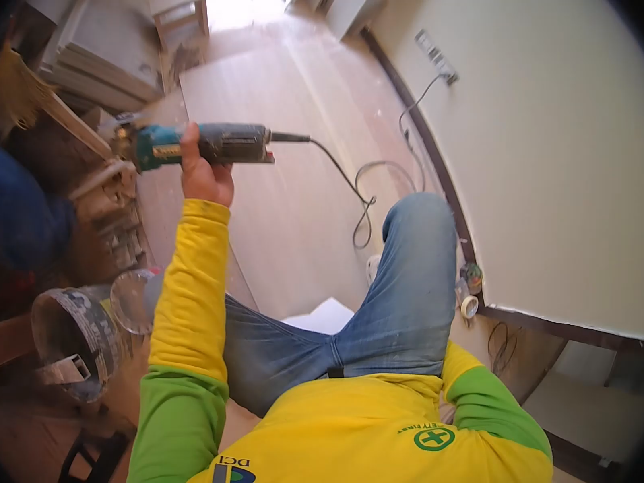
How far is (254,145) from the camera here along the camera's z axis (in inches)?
11.88

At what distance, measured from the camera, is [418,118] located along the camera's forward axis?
0.875 meters

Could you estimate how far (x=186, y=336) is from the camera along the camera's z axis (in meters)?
0.251

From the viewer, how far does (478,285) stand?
2.987ft

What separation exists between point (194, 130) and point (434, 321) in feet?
1.507

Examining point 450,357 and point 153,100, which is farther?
point 153,100

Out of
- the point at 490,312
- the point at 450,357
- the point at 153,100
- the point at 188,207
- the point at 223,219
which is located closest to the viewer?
the point at 188,207

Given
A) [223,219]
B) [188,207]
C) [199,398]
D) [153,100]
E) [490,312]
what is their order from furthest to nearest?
[490,312] → [153,100] → [223,219] → [188,207] → [199,398]

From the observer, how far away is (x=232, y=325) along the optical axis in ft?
1.170

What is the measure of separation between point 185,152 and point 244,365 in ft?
1.056

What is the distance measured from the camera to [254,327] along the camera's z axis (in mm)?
382

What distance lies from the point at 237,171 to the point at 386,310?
60.8cm

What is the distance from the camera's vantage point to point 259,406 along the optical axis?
0.363 m

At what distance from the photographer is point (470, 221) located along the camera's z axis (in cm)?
85.6

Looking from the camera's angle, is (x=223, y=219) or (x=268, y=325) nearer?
(x=223, y=219)

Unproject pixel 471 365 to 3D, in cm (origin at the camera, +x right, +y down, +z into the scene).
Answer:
(28.1, 23.0, 36.1)

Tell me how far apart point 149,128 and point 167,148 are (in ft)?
0.160

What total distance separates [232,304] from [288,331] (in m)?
0.113

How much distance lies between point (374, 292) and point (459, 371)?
0.231m

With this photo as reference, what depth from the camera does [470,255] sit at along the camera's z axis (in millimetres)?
902

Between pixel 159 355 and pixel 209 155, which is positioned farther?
pixel 209 155

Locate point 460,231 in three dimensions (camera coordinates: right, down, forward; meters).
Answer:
(0.573, -0.043, 0.916)

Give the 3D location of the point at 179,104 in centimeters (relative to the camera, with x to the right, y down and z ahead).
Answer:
(-51.1, -49.8, 69.3)
